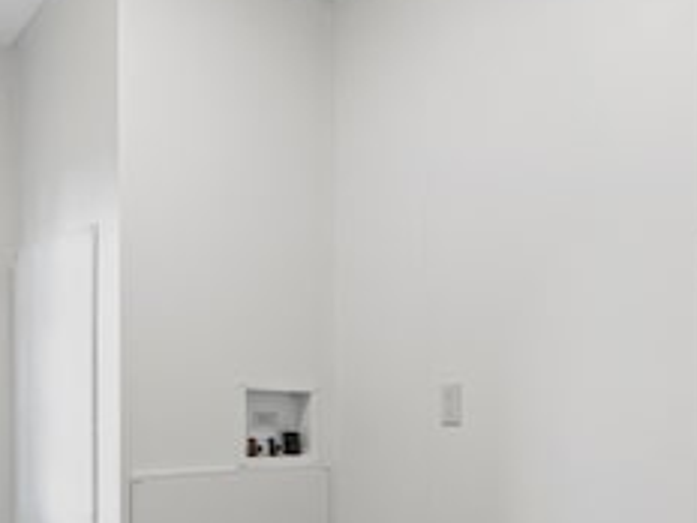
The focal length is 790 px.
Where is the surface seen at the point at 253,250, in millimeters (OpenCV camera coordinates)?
(-259, -9, 2412)

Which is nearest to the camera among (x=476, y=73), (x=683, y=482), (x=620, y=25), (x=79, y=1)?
(x=683, y=482)

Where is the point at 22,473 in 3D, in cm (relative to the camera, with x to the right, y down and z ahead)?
(-104, 71, 264)

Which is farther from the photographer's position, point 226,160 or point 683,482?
point 226,160

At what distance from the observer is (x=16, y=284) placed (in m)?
2.83

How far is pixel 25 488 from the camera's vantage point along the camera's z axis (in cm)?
262

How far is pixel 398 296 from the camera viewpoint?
2303 mm

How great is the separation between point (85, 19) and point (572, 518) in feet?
6.27

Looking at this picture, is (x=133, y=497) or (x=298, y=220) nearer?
(x=133, y=497)

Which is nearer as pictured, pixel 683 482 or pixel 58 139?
pixel 683 482

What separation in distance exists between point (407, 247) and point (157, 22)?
34.7 inches

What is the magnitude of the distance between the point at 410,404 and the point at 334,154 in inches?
34.3

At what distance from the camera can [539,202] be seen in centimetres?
193

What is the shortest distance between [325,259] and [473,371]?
0.72 metres

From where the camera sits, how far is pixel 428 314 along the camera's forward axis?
7.17 ft

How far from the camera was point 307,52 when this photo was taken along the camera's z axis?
8.73 ft

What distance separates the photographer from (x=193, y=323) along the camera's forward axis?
7.43 feet

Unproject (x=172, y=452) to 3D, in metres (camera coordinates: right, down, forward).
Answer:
(-0.46, 0.53, 2.16)

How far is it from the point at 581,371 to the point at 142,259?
1.17 m

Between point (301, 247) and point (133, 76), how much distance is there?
64cm

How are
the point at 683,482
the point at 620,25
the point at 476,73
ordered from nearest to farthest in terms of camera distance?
the point at 683,482 < the point at 620,25 < the point at 476,73

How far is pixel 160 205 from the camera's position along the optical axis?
2.25 m

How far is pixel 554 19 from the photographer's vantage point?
1973 millimetres
